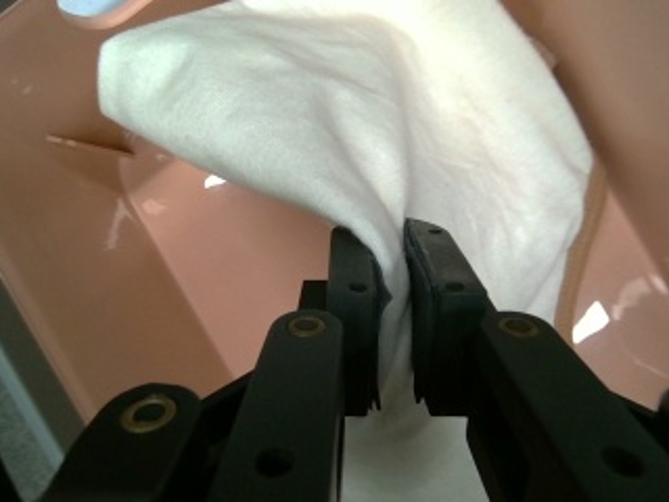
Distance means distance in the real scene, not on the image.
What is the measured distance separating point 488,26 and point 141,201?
159 mm

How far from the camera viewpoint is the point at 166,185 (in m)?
0.20

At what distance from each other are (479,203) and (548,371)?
9.5 centimetres

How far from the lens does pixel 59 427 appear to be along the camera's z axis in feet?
0.40

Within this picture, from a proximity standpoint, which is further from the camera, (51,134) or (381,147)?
(51,134)

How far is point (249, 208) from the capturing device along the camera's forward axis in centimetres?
19.9

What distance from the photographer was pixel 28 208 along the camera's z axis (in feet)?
0.50

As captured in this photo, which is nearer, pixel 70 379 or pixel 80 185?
pixel 70 379

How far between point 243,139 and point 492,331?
0.227 ft

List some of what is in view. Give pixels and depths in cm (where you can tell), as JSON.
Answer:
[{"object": "pink basket", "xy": [44, 252], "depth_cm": 15.0}, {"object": "white cloth", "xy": [350, 134]}]

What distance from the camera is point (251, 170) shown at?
106mm

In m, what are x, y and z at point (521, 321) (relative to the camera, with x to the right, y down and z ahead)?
(0.031, 0.012, 0.074)

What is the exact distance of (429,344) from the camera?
0.08 m

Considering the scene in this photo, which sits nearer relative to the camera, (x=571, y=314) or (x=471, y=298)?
(x=471, y=298)

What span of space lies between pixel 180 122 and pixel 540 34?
139 mm

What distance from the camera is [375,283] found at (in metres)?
0.09

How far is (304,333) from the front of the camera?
7.2 cm

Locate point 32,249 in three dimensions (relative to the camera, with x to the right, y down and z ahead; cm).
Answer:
(-9.5, 0.0, 14.6)
